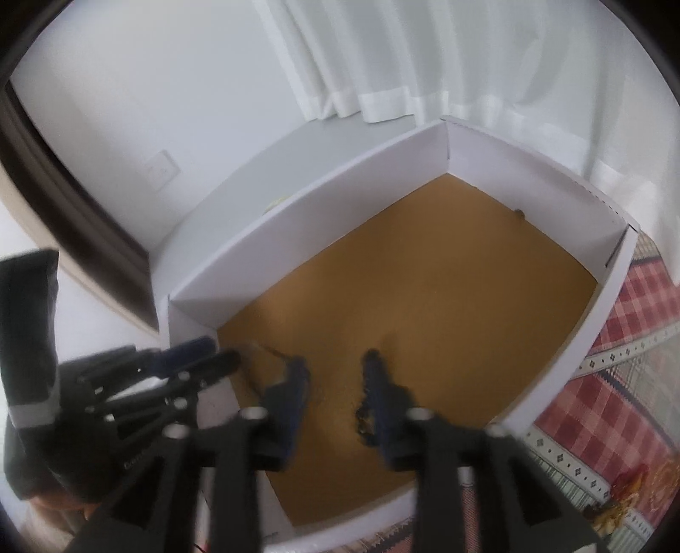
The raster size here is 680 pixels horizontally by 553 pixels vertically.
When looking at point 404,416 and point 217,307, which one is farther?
point 217,307

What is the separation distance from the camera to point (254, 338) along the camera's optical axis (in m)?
0.323

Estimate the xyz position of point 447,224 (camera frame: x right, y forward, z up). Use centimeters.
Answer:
(14.8, 31.5, 9.1)

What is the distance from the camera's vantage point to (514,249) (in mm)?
264

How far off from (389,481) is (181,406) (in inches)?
7.40

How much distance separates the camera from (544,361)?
19.2cm

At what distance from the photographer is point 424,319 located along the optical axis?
26.4 centimetres

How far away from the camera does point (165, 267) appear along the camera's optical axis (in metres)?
0.538

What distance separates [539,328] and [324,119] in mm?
774

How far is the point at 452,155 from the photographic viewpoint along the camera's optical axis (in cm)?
32.6

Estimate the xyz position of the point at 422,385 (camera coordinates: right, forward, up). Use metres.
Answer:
(0.083, 0.230, -0.088)

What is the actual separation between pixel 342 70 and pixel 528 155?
1.800 ft

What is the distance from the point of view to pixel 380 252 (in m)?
0.326

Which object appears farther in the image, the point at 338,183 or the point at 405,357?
the point at 338,183

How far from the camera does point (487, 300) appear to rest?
248 millimetres

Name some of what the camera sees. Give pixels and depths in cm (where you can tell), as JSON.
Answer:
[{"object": "bracelet", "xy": [366, 419]}, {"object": "box", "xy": [323, 200], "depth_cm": 29.8}, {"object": "plaid cloth", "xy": [616, 340]}]

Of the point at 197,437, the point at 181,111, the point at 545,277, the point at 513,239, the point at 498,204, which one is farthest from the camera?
the point at 181,111

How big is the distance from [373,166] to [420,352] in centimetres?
22.6
